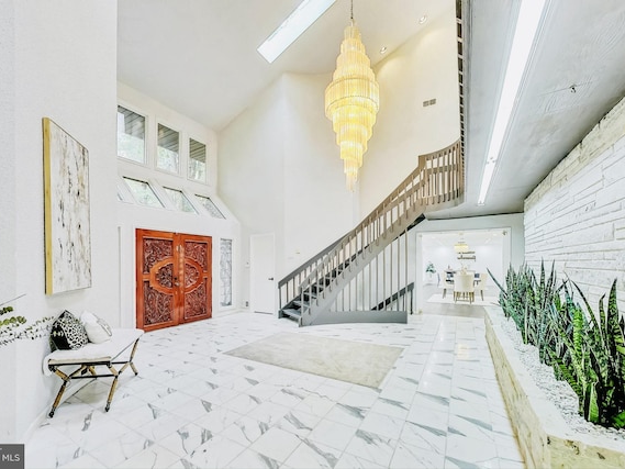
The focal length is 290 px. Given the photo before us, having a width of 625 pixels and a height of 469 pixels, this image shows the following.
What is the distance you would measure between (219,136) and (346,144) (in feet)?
15.2

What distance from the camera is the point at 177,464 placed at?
1.81 metres

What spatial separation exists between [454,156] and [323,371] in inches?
173

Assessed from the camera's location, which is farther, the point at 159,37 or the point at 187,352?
the point at 159,37

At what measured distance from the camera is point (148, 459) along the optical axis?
6.04 feet

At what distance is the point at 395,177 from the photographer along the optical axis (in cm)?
760

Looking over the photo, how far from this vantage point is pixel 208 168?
7786 millimetres

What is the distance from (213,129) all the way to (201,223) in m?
3.01

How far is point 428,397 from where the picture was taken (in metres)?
2.76

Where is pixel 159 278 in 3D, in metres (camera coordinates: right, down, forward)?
(-3.05, 0.87, 5.63)

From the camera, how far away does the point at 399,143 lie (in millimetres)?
7603

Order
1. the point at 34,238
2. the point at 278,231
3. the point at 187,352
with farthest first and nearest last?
the point at 278,231 → the point at 187,352 → the point at 34,238

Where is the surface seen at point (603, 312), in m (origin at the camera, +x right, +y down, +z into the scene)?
(1.48, 0.40, 1.56)

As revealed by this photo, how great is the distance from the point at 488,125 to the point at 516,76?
2.39 feet

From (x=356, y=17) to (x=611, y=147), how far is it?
5.79 m

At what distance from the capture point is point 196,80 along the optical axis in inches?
252

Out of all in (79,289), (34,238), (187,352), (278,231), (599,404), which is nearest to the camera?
(599,404)

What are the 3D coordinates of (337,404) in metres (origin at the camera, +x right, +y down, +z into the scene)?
(0.22, 1.52, 2.60)

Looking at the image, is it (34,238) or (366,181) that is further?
(366,181)

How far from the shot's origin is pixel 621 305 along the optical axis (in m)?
2.22

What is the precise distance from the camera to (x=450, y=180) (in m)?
5.56

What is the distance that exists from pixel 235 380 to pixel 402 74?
7.95 metres

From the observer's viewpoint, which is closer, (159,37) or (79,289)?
(79,289)
